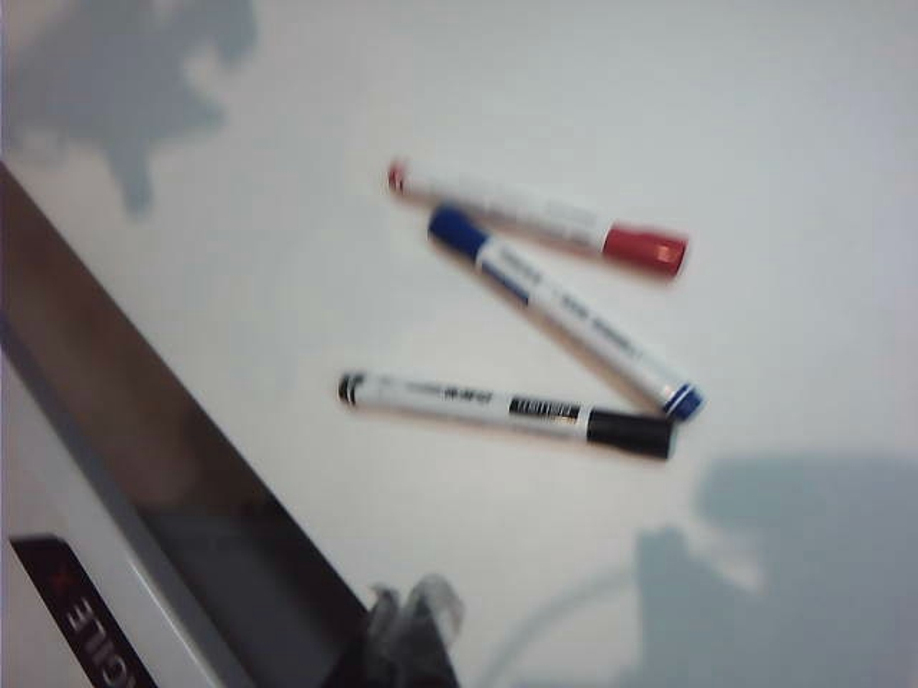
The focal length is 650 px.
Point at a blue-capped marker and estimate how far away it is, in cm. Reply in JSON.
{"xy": [492, 257], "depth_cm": 28.8}
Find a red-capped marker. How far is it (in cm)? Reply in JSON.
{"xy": [649, 247], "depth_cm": 26.9}
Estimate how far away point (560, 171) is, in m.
0.306
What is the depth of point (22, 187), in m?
0.407
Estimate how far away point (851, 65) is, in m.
0.282
